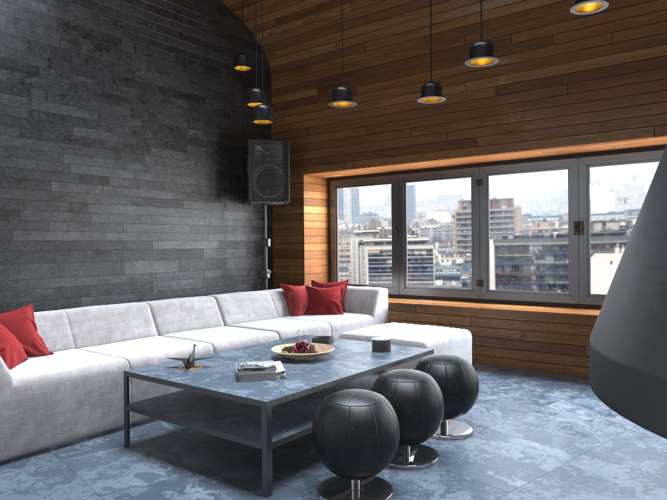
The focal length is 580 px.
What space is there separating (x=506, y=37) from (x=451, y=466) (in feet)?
12.9

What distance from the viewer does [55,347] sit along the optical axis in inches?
153

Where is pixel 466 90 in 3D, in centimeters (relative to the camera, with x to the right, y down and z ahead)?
(126, -150, 547)

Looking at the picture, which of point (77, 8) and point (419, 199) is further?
point (419, 199)

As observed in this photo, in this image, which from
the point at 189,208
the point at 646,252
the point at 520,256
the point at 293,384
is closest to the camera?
the point at 646,252

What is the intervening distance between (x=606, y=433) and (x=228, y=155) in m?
4.65

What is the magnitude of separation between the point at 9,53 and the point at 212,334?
9.10 ft

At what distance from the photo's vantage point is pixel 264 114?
4171 millimetres

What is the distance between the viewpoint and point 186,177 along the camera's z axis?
5999 mm

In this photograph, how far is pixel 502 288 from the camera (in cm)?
577

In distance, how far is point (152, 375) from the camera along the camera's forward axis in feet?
10.3

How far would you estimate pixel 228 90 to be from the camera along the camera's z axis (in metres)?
6.47

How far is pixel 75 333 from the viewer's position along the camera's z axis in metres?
4.03

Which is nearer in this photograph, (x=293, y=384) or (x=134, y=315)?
(x=293, y=384)

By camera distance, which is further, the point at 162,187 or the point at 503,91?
the point at 162,187

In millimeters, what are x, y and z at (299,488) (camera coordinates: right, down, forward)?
(-159, 1116, 2687)

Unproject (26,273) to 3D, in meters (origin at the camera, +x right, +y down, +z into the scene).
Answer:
(-2.51, 0.20, 4.72)

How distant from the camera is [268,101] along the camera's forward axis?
6.98 meters

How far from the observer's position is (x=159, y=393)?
375cm

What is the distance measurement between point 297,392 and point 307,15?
4743mm

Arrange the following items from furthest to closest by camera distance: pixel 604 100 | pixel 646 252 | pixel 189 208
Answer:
pixel 189 208
pixel 604 100
pixel 646 252

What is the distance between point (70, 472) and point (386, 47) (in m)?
4.85

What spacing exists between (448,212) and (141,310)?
3279 mm
